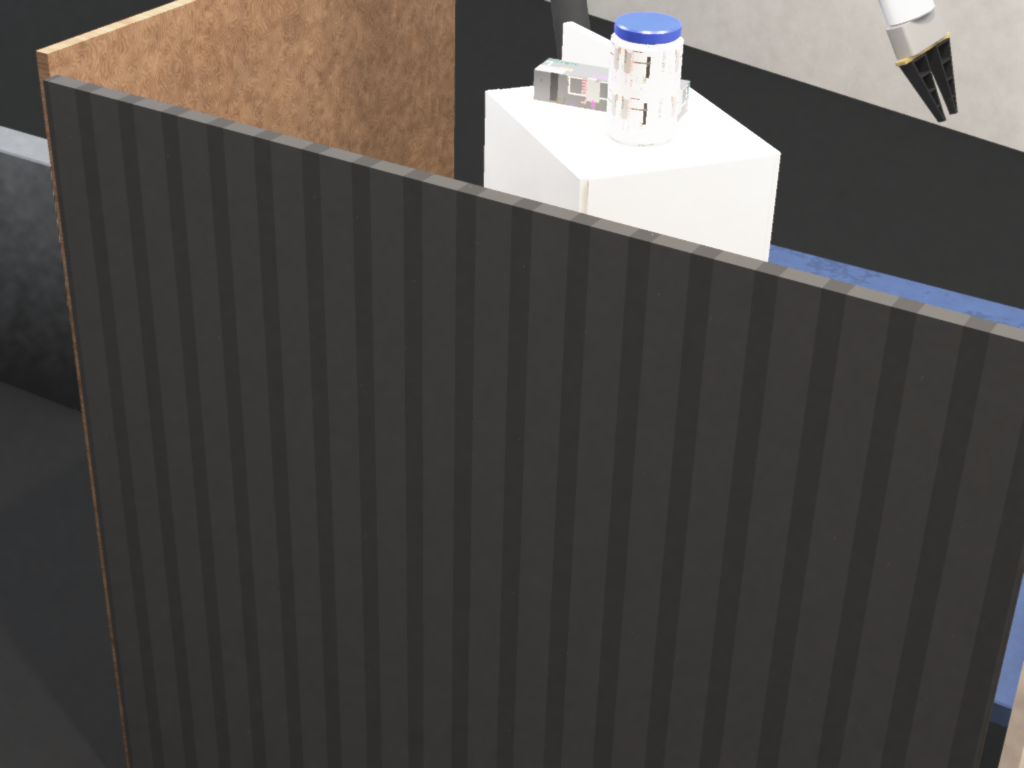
**Question:** Estimate the camera's range to the spot at column 41, row 392.
A) 2.01 m B) 1.06 m C) 3.80 m D) 0.56 m
**Answer:** C

**Question:** Estimate the camera's range to the spot at column 503, row 128.
A) 1.92 m B) 0.93 m C) 3.97 m D) 0.45 m
**Answer:** A

**Question:** Estimate the camera's range to the jar at column 644, row 79.
A) 3.96 m B) 2.65 m C) 1.77 m
**Answer:** C

**Question:** Estimate the camera's range to the spot at column 352, row 42.
A) 1.18 m B) 1.74 m C) 0.79 m D) 2.59 m
**Answer:** D

**Question:** Estimate the camera's range to the spot at column 370, row 526.
A) 0.36 m B) 0.77 m C) 3.52 m D) 1.65 m
**Answer:** D

